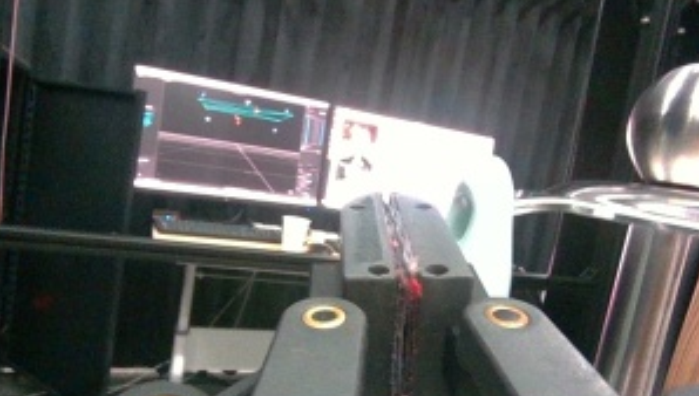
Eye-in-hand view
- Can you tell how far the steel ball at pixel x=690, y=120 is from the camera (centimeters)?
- roughly 14.2 cm
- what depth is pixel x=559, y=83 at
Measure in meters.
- roughly 2.560 m
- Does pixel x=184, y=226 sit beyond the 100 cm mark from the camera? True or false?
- true
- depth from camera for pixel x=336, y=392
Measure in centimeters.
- roughly 5.6 cm
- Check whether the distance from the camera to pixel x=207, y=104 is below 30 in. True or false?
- false
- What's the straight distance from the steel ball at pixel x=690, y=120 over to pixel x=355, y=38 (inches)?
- roughly 81.4 in
